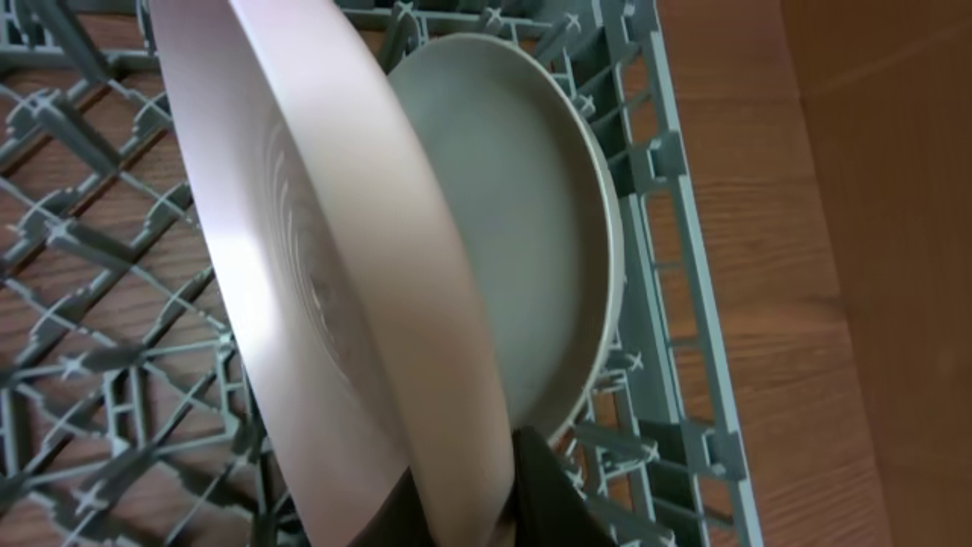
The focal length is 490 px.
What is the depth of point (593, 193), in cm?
15.6
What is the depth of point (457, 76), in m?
0.202
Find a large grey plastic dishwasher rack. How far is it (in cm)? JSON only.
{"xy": [676, 448], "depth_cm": 33.4}
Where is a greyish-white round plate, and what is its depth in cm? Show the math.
Pixel: (511, 146)
Endpoints: (466, 35), (590, 383)
Span in pixels = sqrt((590 - 466)^2 + (383 - 35)^2) = 369 px
Actual span ≈ 13.6 cm
Distance from the camera = focal length * actual span / span in pixels = 490 * 13.6 / 369 = 18.1 cm
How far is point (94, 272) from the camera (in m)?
0.266
